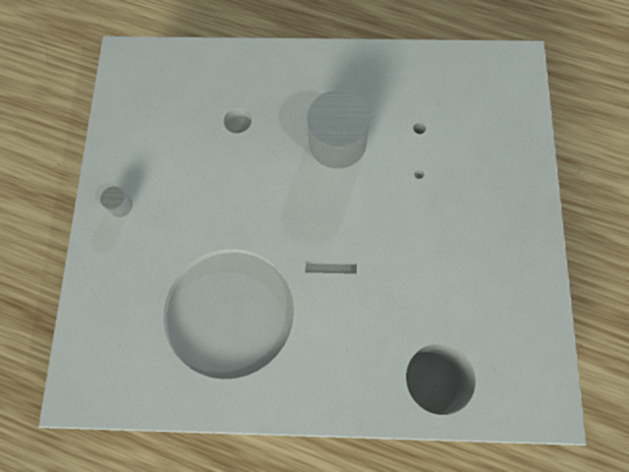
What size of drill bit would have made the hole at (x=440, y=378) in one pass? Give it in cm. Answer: 2.6 cm
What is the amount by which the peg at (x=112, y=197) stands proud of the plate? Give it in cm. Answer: 1.0 cm
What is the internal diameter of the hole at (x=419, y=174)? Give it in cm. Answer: 0.4 cm
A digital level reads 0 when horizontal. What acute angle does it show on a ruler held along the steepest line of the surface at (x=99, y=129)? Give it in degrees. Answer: 0°
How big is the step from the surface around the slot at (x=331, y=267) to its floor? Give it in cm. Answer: 0.4 cm
